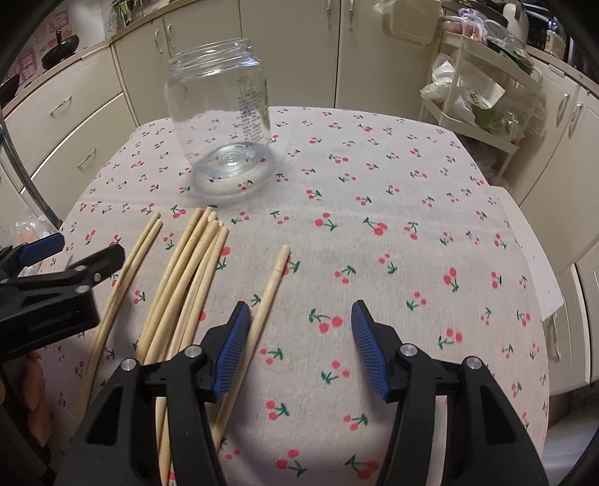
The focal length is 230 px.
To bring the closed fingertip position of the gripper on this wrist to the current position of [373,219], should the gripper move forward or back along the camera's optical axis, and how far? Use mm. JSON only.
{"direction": "forward", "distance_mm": 40}

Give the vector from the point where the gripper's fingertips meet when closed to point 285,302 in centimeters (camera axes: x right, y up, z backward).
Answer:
(-1.1, 0.5, -0.7)

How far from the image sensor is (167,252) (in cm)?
15.6

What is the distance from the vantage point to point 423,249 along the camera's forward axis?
0.155 meters

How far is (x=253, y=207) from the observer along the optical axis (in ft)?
0.583

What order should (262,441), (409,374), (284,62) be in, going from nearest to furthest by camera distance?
(409,374), (262,441), (284,62)

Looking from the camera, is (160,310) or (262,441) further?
(160,310)

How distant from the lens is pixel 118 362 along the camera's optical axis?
0.106 metres

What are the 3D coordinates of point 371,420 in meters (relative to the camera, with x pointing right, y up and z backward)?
(0.038, -0.092, -0.097)

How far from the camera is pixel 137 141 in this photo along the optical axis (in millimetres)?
264

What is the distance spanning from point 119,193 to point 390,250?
0.285 m

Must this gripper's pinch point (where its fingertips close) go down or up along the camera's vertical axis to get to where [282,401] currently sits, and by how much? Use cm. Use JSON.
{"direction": "down", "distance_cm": 4.5}

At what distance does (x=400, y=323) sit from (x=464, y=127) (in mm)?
766

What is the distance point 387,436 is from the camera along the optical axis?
9.0cm

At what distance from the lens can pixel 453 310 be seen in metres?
0.129

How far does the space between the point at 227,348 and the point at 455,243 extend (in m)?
0.178

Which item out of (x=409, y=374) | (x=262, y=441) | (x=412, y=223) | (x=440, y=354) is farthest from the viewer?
(x=412, y=223)

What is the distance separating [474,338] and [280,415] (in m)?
0.134

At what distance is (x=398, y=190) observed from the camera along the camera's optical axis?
189 mm

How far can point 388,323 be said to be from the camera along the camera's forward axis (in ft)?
0.413

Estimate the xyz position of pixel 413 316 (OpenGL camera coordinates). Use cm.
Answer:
(7.0, -4.1, -12.9)

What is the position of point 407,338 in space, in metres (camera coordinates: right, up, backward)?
(0.064, -0.053, -0.121)

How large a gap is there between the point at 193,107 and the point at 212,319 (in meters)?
0.151

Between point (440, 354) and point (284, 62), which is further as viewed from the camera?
point (284, 62)

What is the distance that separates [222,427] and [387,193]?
0.208 m

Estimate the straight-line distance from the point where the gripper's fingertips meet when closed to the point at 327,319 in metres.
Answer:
0.014

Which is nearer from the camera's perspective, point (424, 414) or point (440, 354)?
point (424, 414)
